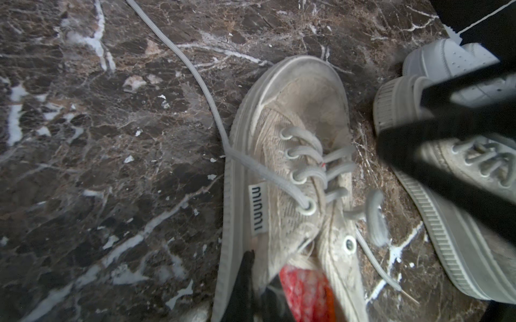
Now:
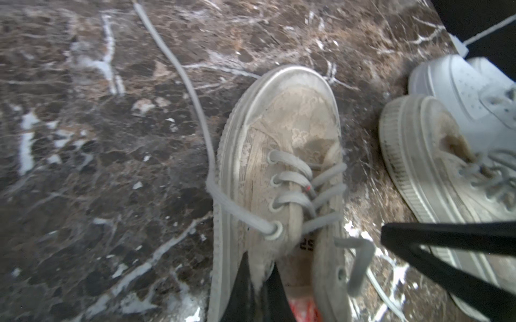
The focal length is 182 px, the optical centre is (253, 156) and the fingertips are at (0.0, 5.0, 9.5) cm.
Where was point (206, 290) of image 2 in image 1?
[199, 264]
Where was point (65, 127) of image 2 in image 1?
[55, 101]
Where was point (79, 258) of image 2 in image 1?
[69, 229]
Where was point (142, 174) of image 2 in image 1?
[133, 149]
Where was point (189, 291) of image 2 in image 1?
[181, 264]
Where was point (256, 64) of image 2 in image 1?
[249, 46]
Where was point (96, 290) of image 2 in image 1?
[86, 260]
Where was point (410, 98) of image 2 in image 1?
[403, 78]
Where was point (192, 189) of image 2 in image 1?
[184, 165]
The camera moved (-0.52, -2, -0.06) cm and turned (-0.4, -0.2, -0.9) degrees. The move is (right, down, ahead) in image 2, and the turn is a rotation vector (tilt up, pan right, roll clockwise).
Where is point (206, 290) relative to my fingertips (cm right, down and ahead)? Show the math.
Match in image 1: (199, 264)
Lens distortion: small
Corrected for the turn = (199, 264) rotated by (0.4, 0.2, 0.9) degrees = (198, 261)
Disparity in y = 261 - 290 = -29 px
Pixels from centre = 261 - 156 = 105 px
Depth = (focal length * move down - pixels from centre * move ahead) / disparity = (182 * (-2) - 105 * (-0.06)) / (-29) = (-364 - (-6.3)) / (-29) = -357.7 / (-29) = 12.3 cm
Right of the camera ≈ -3.2 cm
Down from the camera ≈ 8.6 cm
From the fingertips = (right, down, depth) - fingertips = (-3.2, 8.6, 12.3) - (0.0, 5.0, 9.5) = (-3.2, 3.6, 2.8) cm
Between the fingers? no
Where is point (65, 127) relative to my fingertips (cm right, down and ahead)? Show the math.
Match in image 1: (55, 101)
Lens distortion: small
Corrected for the turn = (55, 101) rotated by (0.4, 0.2, 0.9) degrees = (57, 97)
Disparity in y = 97 - 127 = -30 px
Pixels from centre = 97 - 156 = -59 px
Depth = (focal length * move down - pixels from centre * move ahead) / disparity = (182 * (-2) - (-59) * (-0.06)) / (-30) = (-364 - 3.54) / (-30) = -367.54 / (-30) = 12.3 cm
Right of the camera ≈ -12.8 cm
Down from the camera ≈ -1.8 cm
From the fingertips = (right, down, depth) - fingertips = (-12.8, -1.8, 12.3) - (0.0, 5.0, 9.5) = (-12.8, -6.8, 2.8) cm
Between the fingers? no
